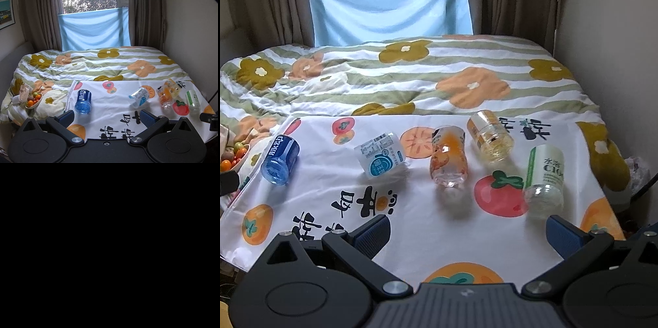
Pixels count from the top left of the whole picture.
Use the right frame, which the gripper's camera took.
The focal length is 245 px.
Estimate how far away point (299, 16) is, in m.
1.153
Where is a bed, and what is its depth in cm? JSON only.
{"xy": [430, 66], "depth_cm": 103.5}
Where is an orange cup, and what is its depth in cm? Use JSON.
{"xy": [448, 158], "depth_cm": 36.1}
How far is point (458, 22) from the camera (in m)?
1.498
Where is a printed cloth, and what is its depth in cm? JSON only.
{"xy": [430, 219], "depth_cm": 35.8}
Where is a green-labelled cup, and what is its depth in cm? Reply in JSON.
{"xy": [544, 176], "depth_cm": 33.9}
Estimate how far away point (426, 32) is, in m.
1.508
